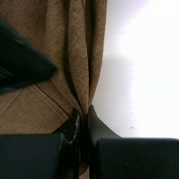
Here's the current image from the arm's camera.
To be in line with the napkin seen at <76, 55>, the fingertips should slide 0.006 m to the left.
